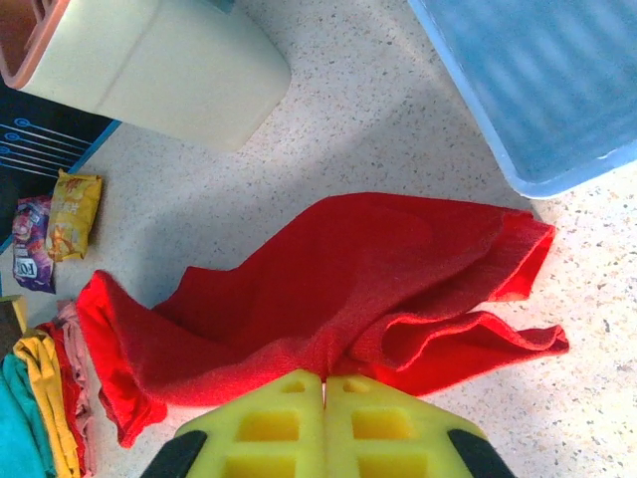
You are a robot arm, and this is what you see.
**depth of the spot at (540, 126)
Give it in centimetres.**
Roughly 26.2 cm.

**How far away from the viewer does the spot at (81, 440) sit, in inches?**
It's 20.5 in away.

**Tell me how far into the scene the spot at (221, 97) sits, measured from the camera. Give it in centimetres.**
Estimated at 35.3 cm.

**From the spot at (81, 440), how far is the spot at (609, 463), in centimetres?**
Somewhere around 59.0 cm.

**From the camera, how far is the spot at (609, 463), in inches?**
It's roughly 9.0 in from the lens.

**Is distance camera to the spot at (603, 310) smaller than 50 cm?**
Yes

